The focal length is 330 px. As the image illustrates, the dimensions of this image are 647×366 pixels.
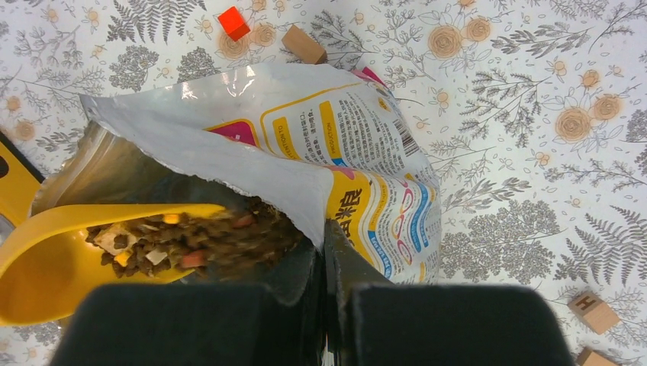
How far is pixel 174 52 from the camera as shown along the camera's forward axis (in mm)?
425

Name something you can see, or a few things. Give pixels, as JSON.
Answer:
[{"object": "pet food", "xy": [191, 240]}, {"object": "food bag", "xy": [366, 137]}]

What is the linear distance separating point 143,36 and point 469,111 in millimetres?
427

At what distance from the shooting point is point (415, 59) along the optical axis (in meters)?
0.401

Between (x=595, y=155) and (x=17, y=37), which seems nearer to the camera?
(x=595, y=155)

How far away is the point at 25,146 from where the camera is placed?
1.489 feet

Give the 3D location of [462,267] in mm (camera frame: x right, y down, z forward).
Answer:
(172, 102, 416)

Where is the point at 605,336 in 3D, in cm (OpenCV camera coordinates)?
(34.7, 18.7, 40.7)

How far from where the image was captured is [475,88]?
39.7cm

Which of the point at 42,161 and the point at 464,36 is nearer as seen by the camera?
the point at 464,36

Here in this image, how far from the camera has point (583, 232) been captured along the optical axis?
1.311 ft

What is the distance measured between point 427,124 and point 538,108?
0.432ft

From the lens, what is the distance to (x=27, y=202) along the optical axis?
0.427 metres

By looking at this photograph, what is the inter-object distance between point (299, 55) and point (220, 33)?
0.375 ft

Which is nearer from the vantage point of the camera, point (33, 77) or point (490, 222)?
point (490, 222)

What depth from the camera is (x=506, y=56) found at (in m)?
0.391

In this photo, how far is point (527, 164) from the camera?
15.71 inches

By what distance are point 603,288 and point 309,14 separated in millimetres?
497
